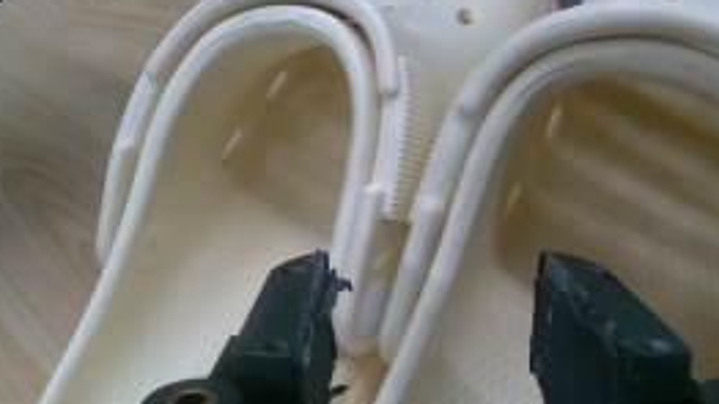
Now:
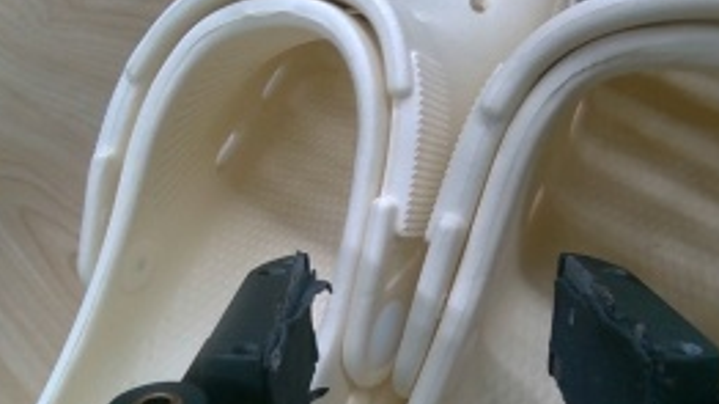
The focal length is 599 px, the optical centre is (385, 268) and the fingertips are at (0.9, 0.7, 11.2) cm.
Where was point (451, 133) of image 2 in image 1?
[433, 129]
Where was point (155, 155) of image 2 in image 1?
[169, 146]
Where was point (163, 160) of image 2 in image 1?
[176, 152]
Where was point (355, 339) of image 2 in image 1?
[346, 311]
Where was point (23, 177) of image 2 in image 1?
[37, 170]
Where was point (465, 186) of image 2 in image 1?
[444, 175]
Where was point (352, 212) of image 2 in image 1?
[345, 199]
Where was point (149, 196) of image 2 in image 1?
[163, 184]
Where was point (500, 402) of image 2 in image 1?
[477, 376]
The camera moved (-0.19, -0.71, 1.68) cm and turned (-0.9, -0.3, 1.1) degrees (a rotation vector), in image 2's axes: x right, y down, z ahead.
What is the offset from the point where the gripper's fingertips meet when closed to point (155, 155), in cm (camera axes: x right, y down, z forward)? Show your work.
Match in image 1: (169, 146)
Lens distortion: small, but the point shifts too little to triangulate reliably
Estimated depth ≈ 16.1 cm
Right of the camera = (x − centre x) × depth ÷ focal length = (155 − 385) × 16.1 ÷ 599 = -6.2 cm
Down from the camera = (y − centre y) × depth ÷ focal length = (155 − 268) × 16.1 ÷ 599 = -3.0 cm
From the fingertips = (right, down, depth) − fingertips = (-6.2, -3.0, 16.1) − (0.9, 0.7, 11.2) = (-7.1, -3.7, 4.9) cm
Between the fingers? no
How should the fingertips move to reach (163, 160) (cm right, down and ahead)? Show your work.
Match in image 1: (176, 152)
Lens distortion: small
Without the rotation = (176, 152) rotated by (0.9, 0.3, -1.1) degrees = (177, 146)
Shift in x = 177 − 163 = 14 px
Pixels from centre = 177 − 385 = -208 px
Depth = (focal length × move right − pixels from centre × move ahead) ÷ shift = (599 × (-0.19) − (-208) × 1.68) ÷ 14 = (-113.81 − (-349.44)) ÷ 14 = 235.63 ÷ 14 = 16.8 cm
Right of the camera = (x − centre x) × depth ÷ focal length = (163 − 385) × 16.8 ÷ 599 = -6.2 cm
Down from the camera = (y − centre y) × depth ÷ focal length = (160 − 268) × 16.8 ÷ 599 = -3.0 cm
From the fingertips = (right, down, depth) − fingertips = (-6.2, -3.0, 16.8) − (0.9, 0.7, 11.2) = (-7.1, -3.7, 5.6) cm
Between the fingers? no
